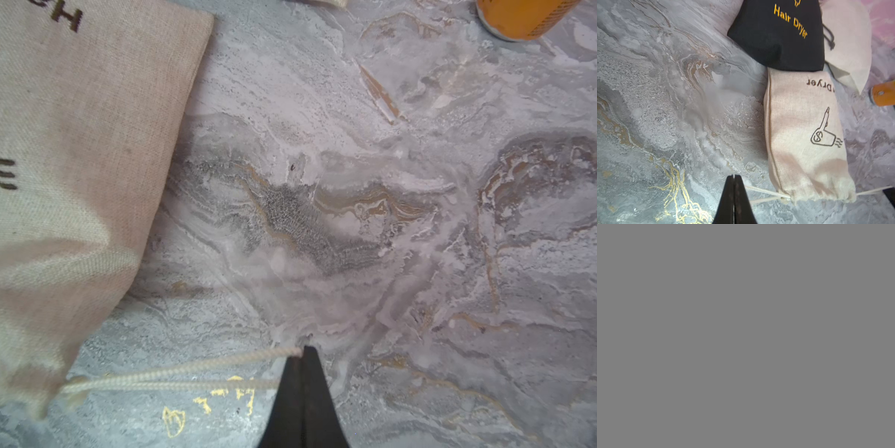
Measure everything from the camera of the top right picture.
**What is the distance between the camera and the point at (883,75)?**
0.507 meters

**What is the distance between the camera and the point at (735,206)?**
0.066 meters

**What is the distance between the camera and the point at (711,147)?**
0.197 meters

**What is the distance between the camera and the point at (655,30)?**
0.177 meters

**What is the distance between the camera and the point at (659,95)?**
0.171 meters

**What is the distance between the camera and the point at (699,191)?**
0.183 meters

